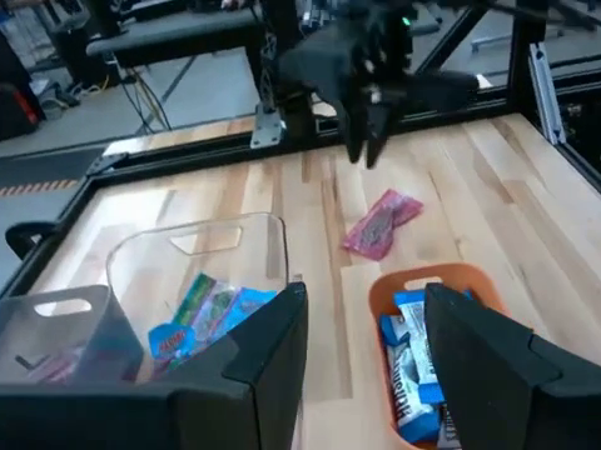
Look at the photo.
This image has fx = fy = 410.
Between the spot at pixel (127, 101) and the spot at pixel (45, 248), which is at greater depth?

spot at pixel (127, 101)

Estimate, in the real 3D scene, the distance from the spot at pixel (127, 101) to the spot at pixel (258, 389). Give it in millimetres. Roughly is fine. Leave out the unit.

4188

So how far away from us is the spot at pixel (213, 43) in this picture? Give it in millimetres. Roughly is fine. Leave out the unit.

925

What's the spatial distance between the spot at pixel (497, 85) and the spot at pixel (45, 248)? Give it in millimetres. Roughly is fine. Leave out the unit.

751

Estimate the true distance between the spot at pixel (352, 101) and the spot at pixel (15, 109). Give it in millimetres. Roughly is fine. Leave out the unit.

4118

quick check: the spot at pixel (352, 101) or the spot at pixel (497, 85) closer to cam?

spot at pixel (352, 101)

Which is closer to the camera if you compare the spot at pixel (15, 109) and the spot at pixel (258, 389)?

spot at pixel (258, 389)

